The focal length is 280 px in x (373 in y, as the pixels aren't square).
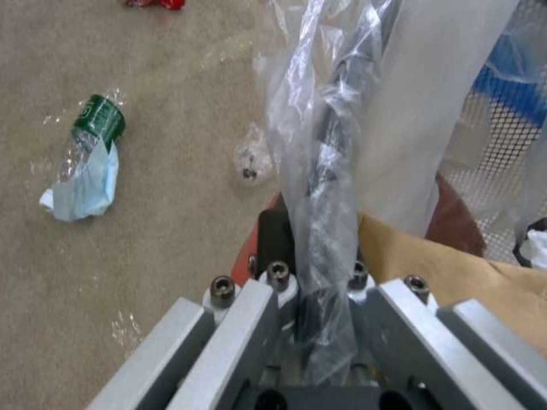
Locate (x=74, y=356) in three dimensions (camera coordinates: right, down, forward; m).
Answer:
(-0.261, 0.150, 0.366)

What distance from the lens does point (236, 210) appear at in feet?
1.683

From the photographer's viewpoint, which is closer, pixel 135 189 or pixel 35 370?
pixel 35 370

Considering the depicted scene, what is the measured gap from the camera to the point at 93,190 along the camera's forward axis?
0.402m

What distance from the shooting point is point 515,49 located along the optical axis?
0.147 meters

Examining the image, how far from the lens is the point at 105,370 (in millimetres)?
371

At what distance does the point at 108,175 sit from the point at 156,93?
0.185 meters

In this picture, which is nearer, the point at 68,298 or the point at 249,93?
the point at 68,298

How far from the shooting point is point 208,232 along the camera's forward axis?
1.580ft

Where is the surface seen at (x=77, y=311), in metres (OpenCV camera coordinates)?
(-0.271, 0.111, 0.384)

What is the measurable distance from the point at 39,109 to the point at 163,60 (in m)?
0.227

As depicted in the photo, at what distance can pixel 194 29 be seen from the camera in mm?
644

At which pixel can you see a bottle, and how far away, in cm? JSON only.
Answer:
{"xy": [101, 119], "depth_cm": 43.0}

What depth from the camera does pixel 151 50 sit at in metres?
0.583

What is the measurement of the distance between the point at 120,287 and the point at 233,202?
0.683 feet

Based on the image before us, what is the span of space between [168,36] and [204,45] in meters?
0.077

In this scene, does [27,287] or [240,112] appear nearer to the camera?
[27,287]

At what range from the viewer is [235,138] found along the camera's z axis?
56.8cm
